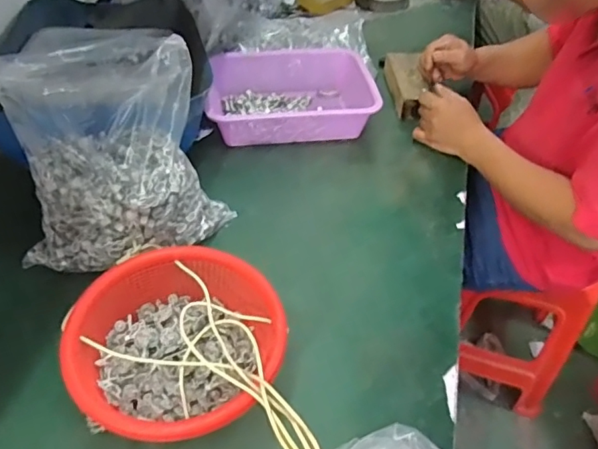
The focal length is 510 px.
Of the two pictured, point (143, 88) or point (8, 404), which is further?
point (143, 88)

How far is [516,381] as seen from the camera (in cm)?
122.8

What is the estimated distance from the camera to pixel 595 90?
78.4 cm

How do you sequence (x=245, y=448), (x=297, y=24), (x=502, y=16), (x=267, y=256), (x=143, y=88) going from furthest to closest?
(x=502, y=16), (x=297, y=24), (x=267, y=256), (x=143, y=88), (x=245, y=448)

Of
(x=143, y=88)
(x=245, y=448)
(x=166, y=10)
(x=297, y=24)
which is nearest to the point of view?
(x=245, y=448)

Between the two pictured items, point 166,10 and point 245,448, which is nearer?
point 245,448

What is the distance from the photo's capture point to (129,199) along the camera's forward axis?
0.61 meters

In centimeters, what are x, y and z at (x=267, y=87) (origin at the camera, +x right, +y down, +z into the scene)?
(-6.4, -27.2, 101.9)

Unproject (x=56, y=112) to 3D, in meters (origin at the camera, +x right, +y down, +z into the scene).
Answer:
(-0.270, -0.124, 0.567)

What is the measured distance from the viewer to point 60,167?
0.64 metres

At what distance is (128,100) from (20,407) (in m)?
0.37

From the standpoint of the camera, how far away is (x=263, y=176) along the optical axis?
0.85m

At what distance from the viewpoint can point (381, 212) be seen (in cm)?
79.3

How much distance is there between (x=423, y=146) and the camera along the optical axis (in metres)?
0.91

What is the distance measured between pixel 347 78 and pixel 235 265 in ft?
1.89

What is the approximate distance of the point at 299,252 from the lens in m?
0.73

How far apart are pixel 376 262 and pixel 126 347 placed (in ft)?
1.16

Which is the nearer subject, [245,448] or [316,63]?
[245,448]

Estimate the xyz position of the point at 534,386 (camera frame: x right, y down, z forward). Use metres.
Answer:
(0.562, 0.386, 1.210)

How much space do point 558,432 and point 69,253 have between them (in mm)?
1213

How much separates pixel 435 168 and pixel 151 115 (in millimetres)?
476

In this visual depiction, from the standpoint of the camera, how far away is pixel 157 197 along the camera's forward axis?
24.69 inches

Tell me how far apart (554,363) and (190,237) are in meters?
0.91
